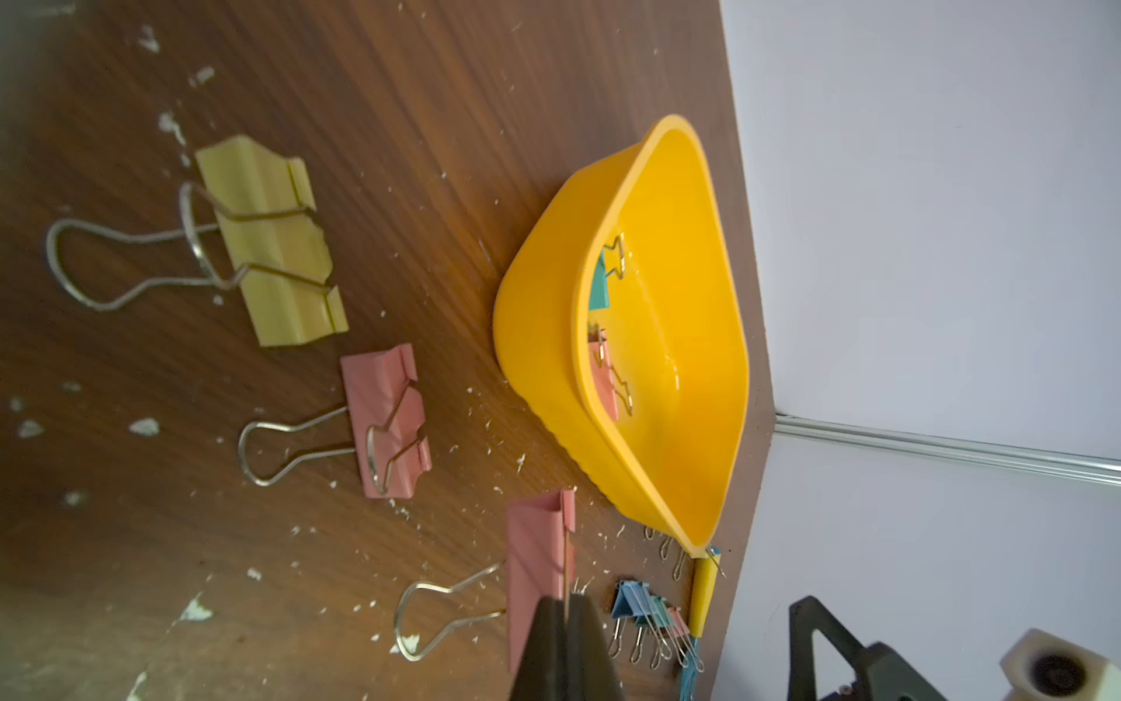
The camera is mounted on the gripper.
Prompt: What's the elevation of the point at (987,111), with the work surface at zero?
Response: 0.217 meters.

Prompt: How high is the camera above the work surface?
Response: 0.155 meters.

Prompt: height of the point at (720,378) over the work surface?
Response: 0.050 meters.

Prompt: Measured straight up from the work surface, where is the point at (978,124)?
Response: 0.213 meters.

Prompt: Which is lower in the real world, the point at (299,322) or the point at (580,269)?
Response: The point at (299,322).

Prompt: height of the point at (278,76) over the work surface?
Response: 0.000 meters.

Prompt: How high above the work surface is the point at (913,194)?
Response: 0.171 meters.

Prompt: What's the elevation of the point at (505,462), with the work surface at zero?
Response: 0.000 meters.

